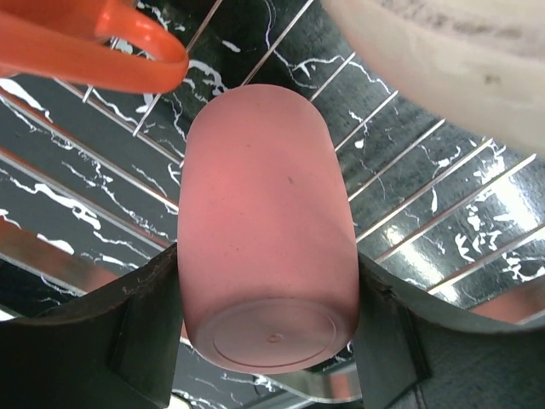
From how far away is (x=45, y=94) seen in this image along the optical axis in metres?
0.197

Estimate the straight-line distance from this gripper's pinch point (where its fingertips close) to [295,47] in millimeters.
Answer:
110

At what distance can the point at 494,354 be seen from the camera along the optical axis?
5.0 centimetres

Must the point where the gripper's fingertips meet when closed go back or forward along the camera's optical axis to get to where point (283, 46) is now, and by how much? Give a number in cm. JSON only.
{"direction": "forward", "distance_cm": 2.9}

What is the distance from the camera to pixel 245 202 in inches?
4.06

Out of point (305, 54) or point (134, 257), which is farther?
point (134, 257)

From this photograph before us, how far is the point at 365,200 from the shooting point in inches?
9.20

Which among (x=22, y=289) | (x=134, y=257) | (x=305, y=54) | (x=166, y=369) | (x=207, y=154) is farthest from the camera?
(x=22, y=289)

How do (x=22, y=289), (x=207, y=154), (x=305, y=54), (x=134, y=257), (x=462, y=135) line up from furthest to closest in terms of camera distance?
(x=22, y=289)
(x=134, y=257)
(x=462, y=135)
(x=305, y=54)
(x=207, y=154)

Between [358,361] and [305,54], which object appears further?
[305,54]

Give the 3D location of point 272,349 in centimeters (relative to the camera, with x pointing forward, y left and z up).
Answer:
(10.8, 0.1, -4.6)

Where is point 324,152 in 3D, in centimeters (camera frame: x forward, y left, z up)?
(13.0, -2.0, 2.1)

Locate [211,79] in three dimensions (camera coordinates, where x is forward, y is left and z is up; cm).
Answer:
(19.0, 3.6, 7.3)

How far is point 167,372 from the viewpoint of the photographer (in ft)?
0.338

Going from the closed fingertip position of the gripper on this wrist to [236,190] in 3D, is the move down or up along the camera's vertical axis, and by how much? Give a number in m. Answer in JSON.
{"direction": "up", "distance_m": 0.025}

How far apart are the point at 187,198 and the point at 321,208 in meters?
0.047

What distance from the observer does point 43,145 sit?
218 mm

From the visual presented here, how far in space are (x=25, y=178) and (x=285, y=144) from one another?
214mm

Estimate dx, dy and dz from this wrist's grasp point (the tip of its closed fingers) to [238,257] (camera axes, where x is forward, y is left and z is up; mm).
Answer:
(-55, 8, 5)

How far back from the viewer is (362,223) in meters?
0.246

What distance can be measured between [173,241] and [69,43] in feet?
0.631

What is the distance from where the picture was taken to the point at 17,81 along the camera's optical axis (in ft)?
0.636

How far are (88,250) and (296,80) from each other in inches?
8.44

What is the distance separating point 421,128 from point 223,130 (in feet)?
0.437

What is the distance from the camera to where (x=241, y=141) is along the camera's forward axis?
4.73 inches

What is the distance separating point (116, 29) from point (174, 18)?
0.055 metres

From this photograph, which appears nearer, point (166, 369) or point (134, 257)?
point (166, 369)
